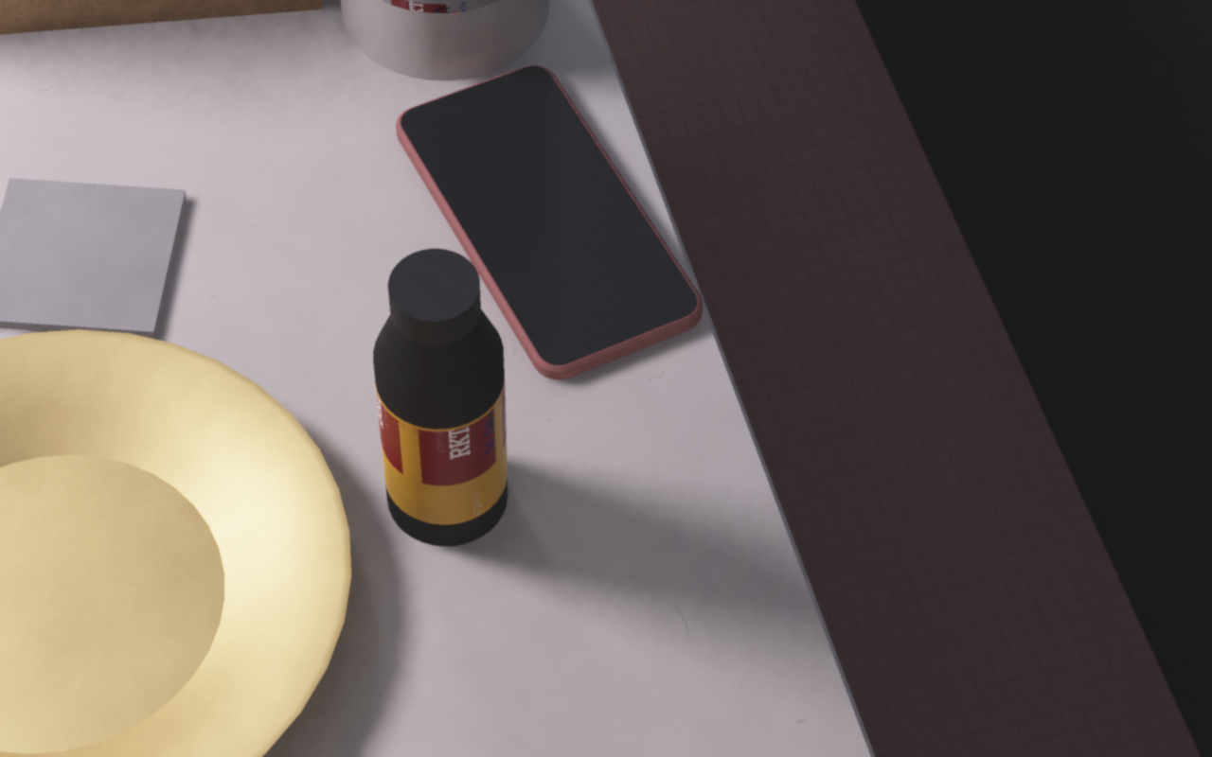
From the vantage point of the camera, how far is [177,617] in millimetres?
887

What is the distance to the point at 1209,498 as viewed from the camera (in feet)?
4.751

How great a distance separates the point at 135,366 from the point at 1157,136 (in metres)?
0.692

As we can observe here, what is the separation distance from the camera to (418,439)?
856 millimetres

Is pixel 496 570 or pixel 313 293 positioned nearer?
pixel 496 570

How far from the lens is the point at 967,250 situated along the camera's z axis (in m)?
1.774

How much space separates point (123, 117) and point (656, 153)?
83.0 cm

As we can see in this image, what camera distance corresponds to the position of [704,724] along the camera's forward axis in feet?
2.855

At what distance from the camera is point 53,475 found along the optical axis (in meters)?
0.920

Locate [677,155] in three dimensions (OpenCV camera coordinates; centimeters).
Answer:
(5.2, -16.1, 182.0)

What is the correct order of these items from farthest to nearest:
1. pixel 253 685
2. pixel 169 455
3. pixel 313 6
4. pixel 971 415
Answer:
pixel 971 415 → pixel 313 6 → pixel 169 455 → pixel 253 685

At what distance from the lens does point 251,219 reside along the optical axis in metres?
0.997

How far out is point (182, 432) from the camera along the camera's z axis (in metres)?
0.924

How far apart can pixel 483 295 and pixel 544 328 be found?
0.034 metres

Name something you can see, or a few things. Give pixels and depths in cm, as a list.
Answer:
- phone [548,221]: 98.8 cm

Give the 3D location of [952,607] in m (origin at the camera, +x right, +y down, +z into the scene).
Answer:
(0.220, 0.146, 1.605)

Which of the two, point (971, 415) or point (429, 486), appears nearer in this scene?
point (429, 486)

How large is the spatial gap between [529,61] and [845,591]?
65.0 cm
